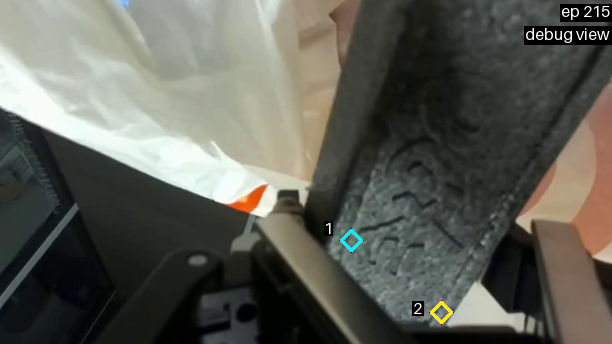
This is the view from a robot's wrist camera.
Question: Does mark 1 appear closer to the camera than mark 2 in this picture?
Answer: yes

